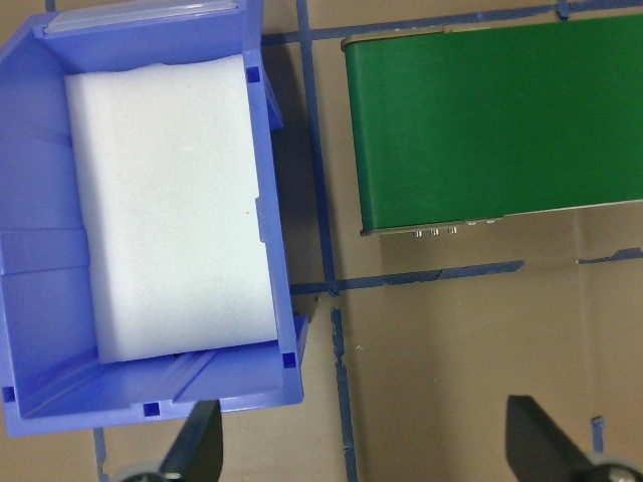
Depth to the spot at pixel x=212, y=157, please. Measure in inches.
16.0 in.
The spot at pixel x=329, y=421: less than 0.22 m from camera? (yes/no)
No.
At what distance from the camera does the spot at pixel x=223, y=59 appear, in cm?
40.6 cm.
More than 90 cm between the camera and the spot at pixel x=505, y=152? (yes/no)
No.
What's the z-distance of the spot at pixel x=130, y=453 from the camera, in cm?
44.6 cm.
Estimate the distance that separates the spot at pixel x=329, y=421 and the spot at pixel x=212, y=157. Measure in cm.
26.9 cm.
